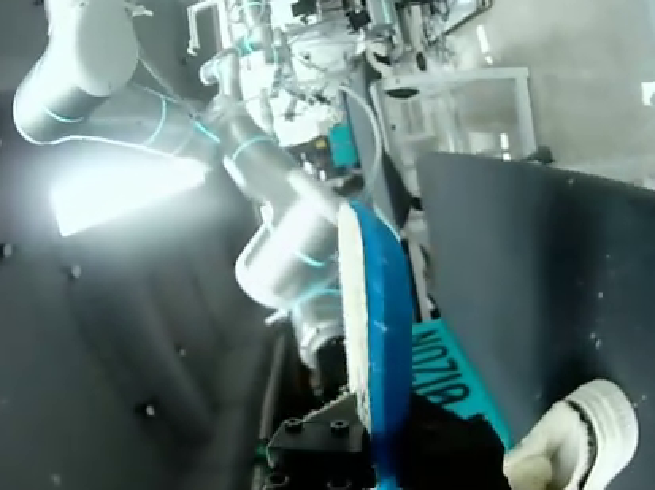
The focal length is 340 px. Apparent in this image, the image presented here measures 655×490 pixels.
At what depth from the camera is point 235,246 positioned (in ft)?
17.187

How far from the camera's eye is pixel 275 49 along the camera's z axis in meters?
1.663

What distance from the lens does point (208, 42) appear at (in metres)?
3.971

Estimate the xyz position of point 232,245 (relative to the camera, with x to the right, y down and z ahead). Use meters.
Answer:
(-1.528, -0.017, 5.227)

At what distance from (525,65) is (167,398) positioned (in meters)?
3.937

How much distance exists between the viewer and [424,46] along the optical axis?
7.439 feet

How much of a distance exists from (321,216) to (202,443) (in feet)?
12.364

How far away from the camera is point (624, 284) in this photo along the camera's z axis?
6.09 inches

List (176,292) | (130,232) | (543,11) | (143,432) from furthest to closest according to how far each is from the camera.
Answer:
(176,292) → (130,232) → (143,432) → (543,11)

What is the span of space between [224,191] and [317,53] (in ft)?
8.003

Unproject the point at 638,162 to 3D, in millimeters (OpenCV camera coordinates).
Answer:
(791, -245, 574)

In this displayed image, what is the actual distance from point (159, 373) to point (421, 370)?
10.487 ft

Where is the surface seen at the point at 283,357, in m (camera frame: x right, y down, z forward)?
(-0.672, 1.596, 4.616)

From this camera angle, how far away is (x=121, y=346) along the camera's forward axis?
2.543 m

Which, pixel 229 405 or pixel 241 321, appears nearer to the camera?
pixel 229 405

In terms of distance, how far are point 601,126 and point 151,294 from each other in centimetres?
371.5

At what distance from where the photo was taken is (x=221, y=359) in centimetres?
427.3

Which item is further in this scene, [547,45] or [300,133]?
[300,133]

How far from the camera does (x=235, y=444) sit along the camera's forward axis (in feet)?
9.975

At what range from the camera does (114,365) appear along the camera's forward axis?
7.883 feet

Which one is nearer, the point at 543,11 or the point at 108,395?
the point at 543,11

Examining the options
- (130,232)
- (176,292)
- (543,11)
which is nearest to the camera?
(543,11)

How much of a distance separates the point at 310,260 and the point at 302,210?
0.066 metres
